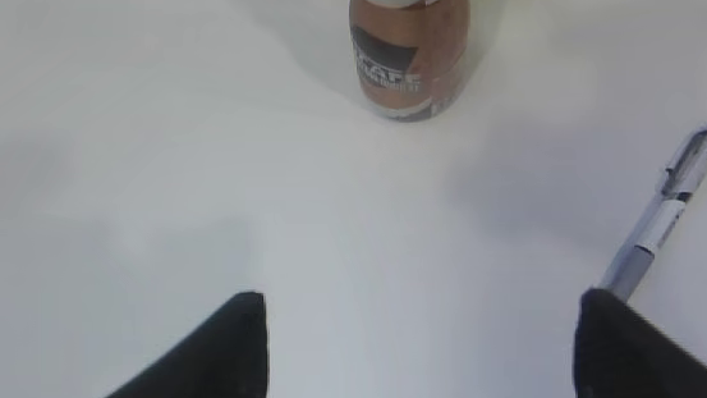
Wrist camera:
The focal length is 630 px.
[request] Scanning the image column by column from left to right, which do you reach first, the pen seen at (666, 214) or the bottle seen at (409, 24)?
[reply] the bottle
[request] From the camera's view, a person staring at the pen seen at (666, 214) hears 'look at the bottle seen at (409, 24)'. Which way do they turn, left or right?
[reply] left
